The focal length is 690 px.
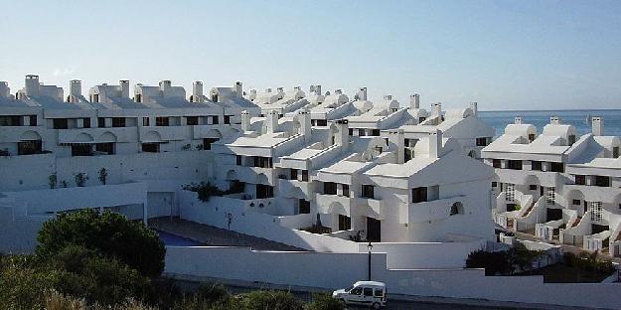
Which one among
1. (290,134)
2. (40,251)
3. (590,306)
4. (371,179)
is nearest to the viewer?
(40,251)

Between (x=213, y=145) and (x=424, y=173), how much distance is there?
660 inches

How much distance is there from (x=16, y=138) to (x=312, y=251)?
1939cm

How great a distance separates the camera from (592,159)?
41531mm

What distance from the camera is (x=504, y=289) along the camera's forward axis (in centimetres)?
2864

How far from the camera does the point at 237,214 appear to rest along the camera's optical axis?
38438mm

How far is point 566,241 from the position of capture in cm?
3919

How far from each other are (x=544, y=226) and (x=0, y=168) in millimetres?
30850

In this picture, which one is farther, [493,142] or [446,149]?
[493,142]

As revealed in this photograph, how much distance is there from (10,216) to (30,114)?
9.46 m

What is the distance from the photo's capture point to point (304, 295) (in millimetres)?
27969

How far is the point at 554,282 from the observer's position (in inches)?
1164

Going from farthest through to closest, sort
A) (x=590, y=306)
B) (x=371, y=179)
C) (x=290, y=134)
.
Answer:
(x=290, y=134) → (x=371, y=179) → (x=590, y=306)

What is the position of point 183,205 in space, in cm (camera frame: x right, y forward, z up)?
(-784, 4281, -309)

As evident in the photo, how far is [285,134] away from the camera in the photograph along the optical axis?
4359 cm

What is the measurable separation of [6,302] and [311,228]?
76.2 feet

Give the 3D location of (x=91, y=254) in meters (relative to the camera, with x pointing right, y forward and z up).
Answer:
(-7.00, 22.25, -3.20)

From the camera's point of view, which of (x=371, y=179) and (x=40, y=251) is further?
(x=371, y=179)

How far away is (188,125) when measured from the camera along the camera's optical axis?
4672cm

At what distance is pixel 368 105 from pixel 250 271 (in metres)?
36.3

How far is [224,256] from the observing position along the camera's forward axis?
29.9 metres

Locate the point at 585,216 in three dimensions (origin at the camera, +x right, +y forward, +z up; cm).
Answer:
(1568, 3956, -348)

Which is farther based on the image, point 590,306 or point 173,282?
point 590,306
